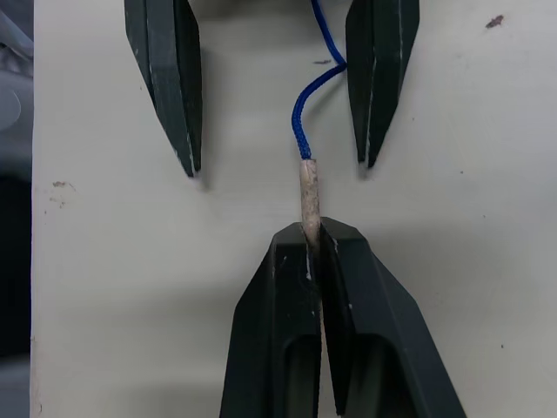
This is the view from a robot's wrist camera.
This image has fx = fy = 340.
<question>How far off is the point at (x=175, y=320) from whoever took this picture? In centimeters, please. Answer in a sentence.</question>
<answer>As far as I can tell, the point at (x=175, y=320) is 9.8 centimeters from the camera.</answer>
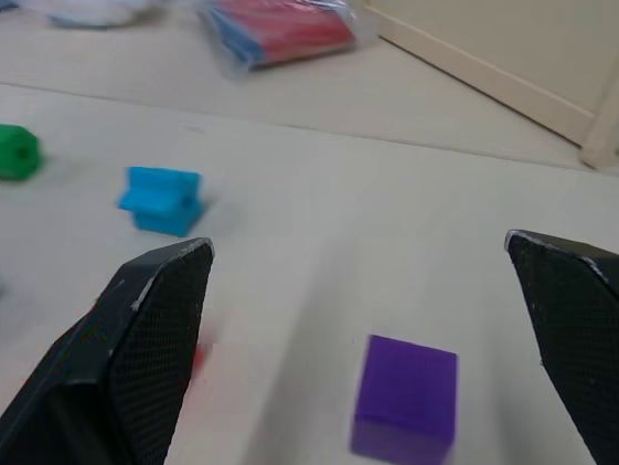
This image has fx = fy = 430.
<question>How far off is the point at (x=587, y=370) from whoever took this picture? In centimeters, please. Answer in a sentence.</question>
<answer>As far as I can tell, the point at (x=587, y=370) is 7.2 centimeters from the camera.</answer>
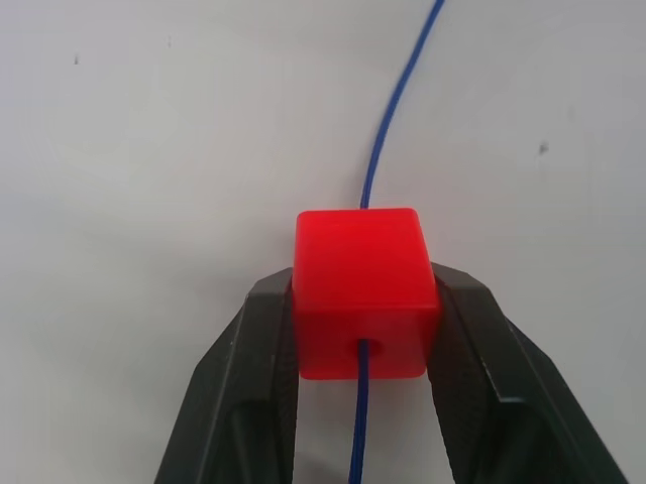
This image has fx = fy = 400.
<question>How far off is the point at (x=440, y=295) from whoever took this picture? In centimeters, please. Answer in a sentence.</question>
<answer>As far as I can tell, the point at (x=440, y=295) is 7.7 centimeters from the camera.</answer>
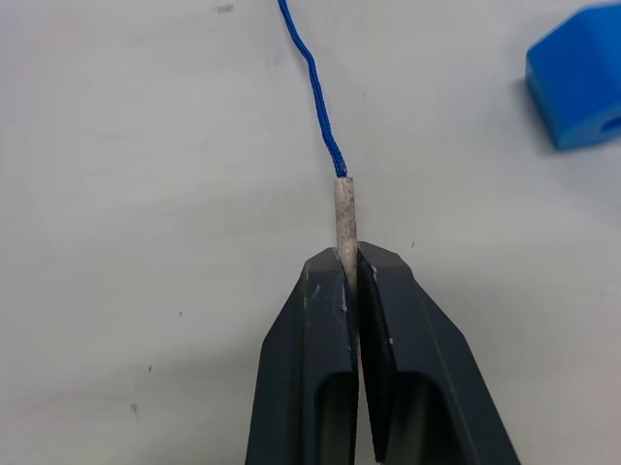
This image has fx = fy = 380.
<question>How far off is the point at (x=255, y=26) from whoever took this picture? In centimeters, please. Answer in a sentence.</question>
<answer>As far as I can tell, the point at (x=255, y=26) is 13.1 centimeters from the camera.</answer>
